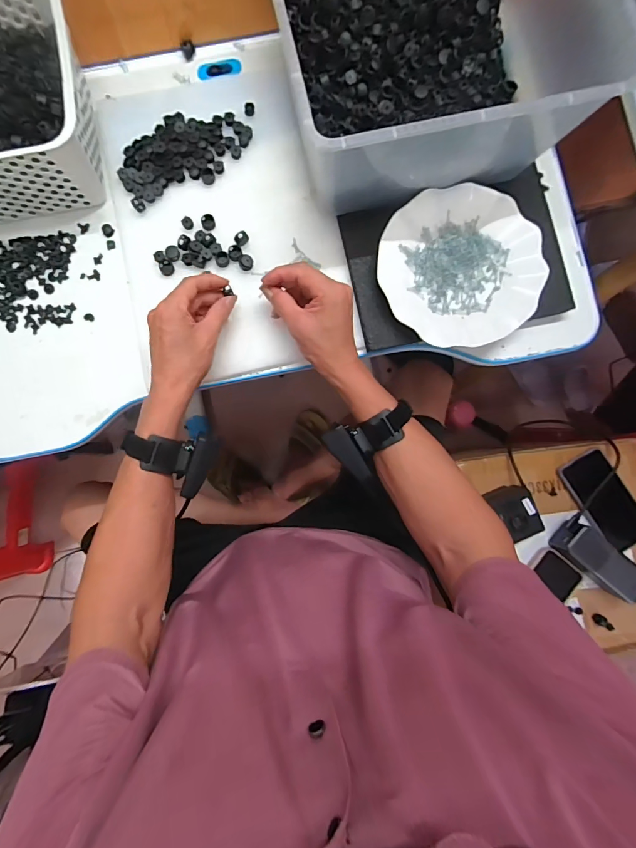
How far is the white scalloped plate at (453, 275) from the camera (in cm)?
44.8
